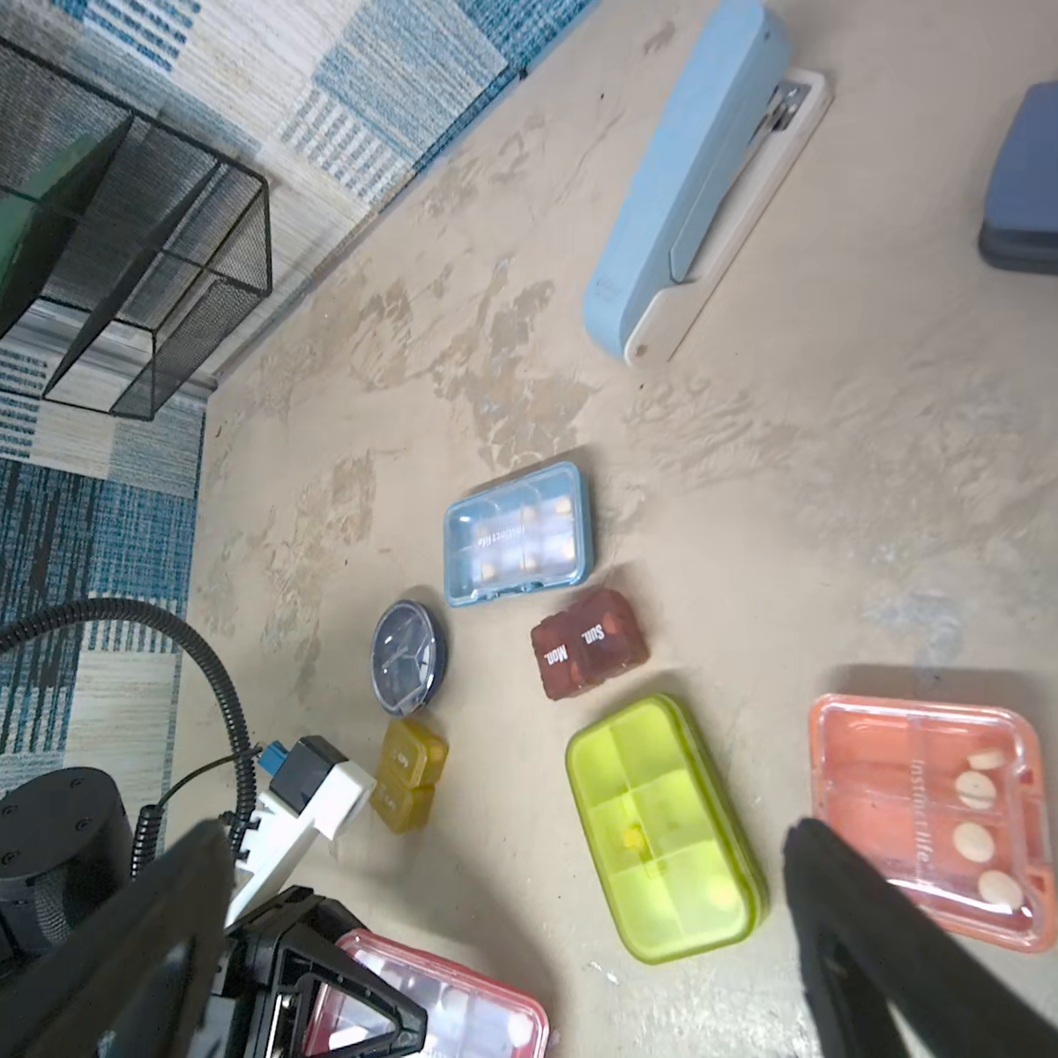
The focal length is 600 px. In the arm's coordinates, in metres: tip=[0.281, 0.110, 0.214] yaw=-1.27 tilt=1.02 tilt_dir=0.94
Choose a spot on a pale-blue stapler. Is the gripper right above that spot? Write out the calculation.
Pale-blue stapler: pixel (744, 108)
Where the gripper would land: (859, 781)
Gap right in the image ≈ 0.004 m
Gap up in the image ≈ 0.268 m
Image right, in the arm's axes = (cos(yaw), sin(yaw)) = (cos(-1.27), sin(-1.27)) = (0.296, -0.955)
Image up, in the arm's axes = (-sin(yaw), cos(yaw)) = (0.955, 0.296)
Move = gap right * image right + gap up * image up = 0.004 * (0.296, -0.955) + 0.268 * (0.955, 0.296) = (0.257, 0.076) m
Target = tip + move = (0.281, 0.110) + (0.257, 0.076) = (0.538, 0.186) m
Length of the move = sqrt(0.257^2 + 0.076^2) = 0.268 m
Lined up (within 0.02 m)? 0.268 >= 0.02, so no
